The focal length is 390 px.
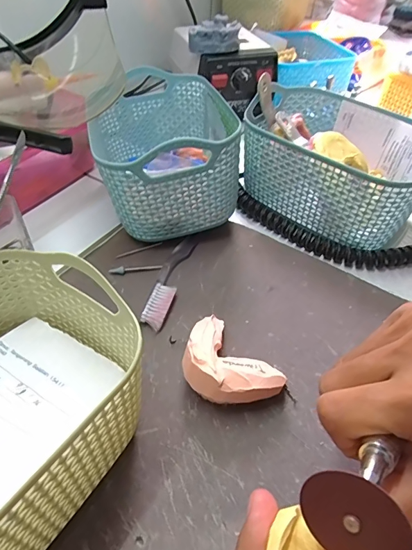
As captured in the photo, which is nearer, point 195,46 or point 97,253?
point 97,253

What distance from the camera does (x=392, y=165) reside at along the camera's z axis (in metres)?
0.38

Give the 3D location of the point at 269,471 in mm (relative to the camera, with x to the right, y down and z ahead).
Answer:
(36, 111, 221)

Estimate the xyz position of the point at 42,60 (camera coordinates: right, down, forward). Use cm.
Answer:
(-14.1, -18.5, 33.8)

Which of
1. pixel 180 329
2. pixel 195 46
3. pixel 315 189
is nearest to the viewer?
pixel 180 329

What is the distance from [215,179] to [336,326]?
5.69 inches

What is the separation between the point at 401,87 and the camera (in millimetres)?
495

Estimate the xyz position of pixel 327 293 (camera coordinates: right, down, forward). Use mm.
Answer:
(98, 15, 315)

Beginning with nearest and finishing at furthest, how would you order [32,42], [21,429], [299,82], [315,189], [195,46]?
[21,429] → [315,189] → [32,42] → [195,46] → [299,82]

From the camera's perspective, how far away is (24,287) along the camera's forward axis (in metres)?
0.23

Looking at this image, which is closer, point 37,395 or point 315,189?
point 37,395

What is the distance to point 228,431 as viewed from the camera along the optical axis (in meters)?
0.24

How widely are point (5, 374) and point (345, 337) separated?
22.4cm

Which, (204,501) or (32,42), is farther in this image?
(32,42)

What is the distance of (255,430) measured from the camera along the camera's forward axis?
237 millimetres

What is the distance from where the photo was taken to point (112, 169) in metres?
0.28

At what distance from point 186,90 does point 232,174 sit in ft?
0.48

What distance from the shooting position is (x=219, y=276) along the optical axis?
0.32 metres

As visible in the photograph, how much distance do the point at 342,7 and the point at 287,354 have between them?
68.2cm

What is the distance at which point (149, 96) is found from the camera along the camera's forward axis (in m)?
0.41

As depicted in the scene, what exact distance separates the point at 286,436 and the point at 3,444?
15.3 cm

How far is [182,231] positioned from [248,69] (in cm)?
26.2

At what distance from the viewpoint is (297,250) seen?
0.35m
